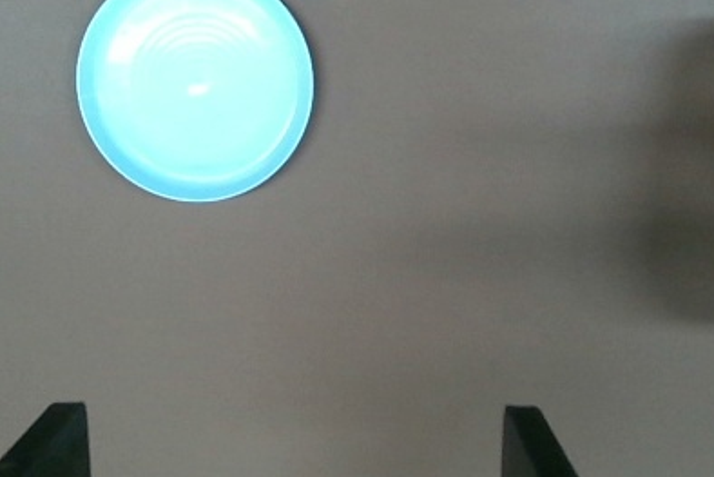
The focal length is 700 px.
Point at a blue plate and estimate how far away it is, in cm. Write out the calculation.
Location: (194, 68)
Edges: (77, 81), (312, 81)
Span in the image = 312 - 77 = 235 px
Physical span ≈ 18.5 cm
Depth = focal length · physical span / span in the image = 700 · 18.5 / 235 = 55.1 cm
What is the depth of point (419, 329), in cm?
59.5
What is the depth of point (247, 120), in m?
0.563
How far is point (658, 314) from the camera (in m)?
0.591
